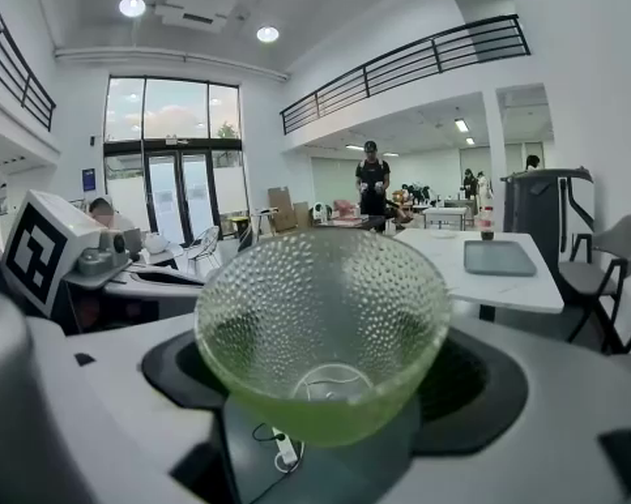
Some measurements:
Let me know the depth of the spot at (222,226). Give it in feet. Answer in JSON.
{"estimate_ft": 17}
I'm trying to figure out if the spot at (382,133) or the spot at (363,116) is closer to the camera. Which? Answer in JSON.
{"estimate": "spot at (363,116)"}
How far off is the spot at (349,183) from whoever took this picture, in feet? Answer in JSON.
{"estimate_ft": 25}
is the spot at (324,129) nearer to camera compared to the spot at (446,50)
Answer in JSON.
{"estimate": false}
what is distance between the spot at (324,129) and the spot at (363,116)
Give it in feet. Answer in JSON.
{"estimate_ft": 4}
